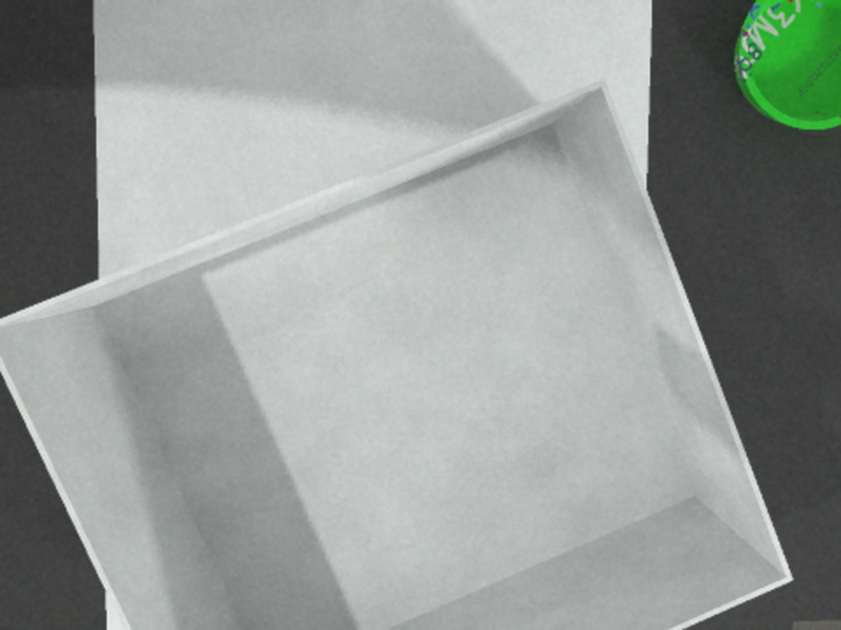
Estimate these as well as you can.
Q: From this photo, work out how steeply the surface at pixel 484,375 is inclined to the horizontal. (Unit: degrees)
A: about 0 degrees
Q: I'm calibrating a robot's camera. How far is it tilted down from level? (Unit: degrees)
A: about 85 degrees
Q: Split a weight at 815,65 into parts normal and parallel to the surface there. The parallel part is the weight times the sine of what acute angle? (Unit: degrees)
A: about 0 degrees
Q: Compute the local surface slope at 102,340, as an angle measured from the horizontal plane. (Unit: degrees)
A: about 89 degrees
